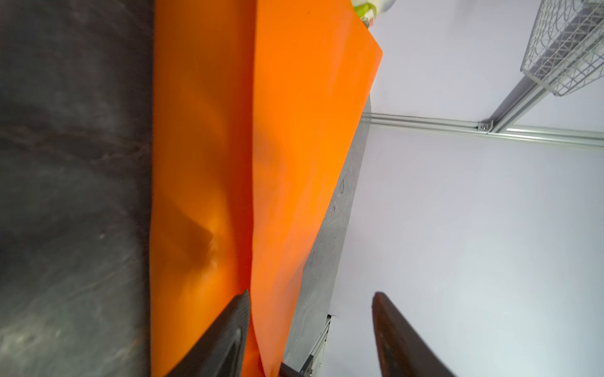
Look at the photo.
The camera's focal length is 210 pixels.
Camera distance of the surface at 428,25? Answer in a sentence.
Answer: From the lens, the surface at 428,25 is about 0.436 metres away.
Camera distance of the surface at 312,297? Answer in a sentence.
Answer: From the lens, the surface at 312,297 is about 0.466 metres away.
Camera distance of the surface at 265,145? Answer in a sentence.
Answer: From the lens, the surface at 265,145 is about 0.118 metres away.
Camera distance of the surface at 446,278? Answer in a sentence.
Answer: From the lens, the surface at 446,278 is about 0.693 metres away.
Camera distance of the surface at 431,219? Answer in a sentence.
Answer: From the lens, the surface at 431,219 is about 0.726 metres away.
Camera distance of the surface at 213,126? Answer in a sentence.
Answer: From the lens, the surface at 213,126 is about 0.100 metres away.
